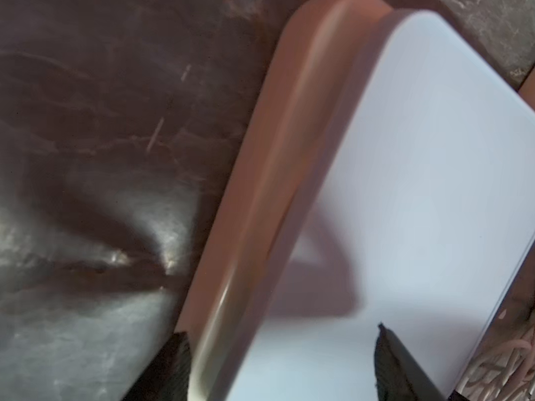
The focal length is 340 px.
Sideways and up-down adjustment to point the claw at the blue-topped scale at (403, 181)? right: 3.5cm, then up: 3.8cm
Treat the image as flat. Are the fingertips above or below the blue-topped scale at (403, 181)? below
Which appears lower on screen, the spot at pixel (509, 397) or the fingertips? the spot at pixel (509, 397)
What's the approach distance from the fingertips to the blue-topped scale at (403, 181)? 2.1cm
